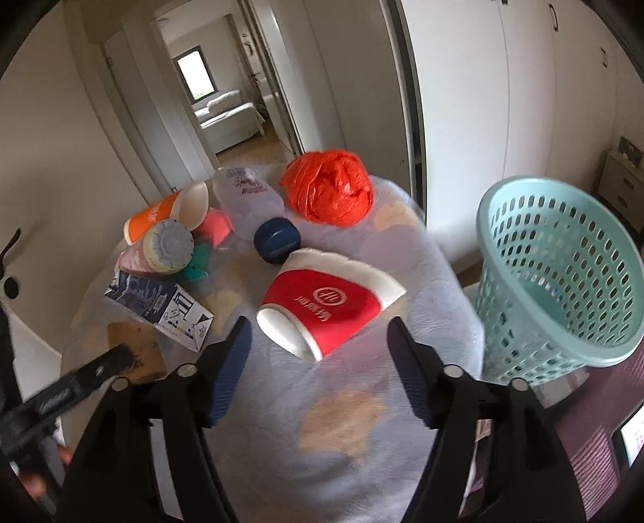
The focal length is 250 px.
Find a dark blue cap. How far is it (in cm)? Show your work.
Pixel: (278, 239)
Endpoints: (259, 255), (293, 224)
Size in the image = √((293 − 259)² + (255 − 224)²) = 46 px
True size ≈ 3.8 cm
Depth = focal length × true size / size in the image = 250 × 3.8 / 46 = 20.7 cm
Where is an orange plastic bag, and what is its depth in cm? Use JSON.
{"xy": [330, 193], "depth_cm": 20.5}
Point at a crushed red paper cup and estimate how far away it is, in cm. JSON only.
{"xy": [326, 302], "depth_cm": 14.3}
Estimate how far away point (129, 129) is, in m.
1.414
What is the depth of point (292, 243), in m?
0.208
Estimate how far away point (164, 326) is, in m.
0.150
